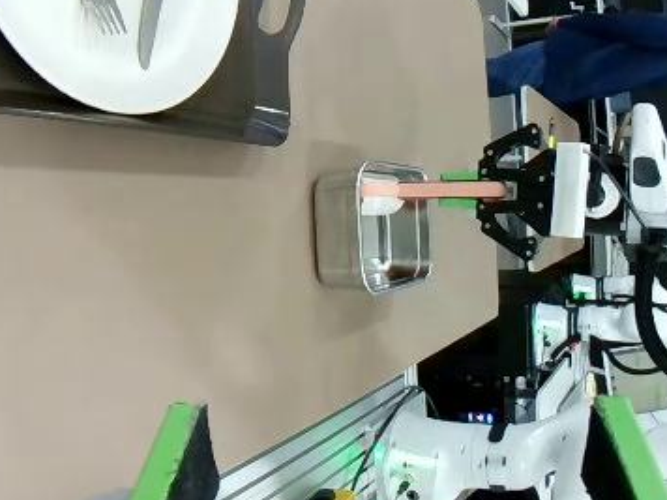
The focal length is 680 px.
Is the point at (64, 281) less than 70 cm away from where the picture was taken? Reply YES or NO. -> YES
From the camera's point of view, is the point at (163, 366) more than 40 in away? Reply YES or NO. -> NO
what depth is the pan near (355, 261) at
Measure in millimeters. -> 621 mm
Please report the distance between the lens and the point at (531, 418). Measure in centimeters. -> 209.0 cm
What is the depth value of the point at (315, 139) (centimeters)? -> 65.9 cm
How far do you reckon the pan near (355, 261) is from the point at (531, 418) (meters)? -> 1.680 m
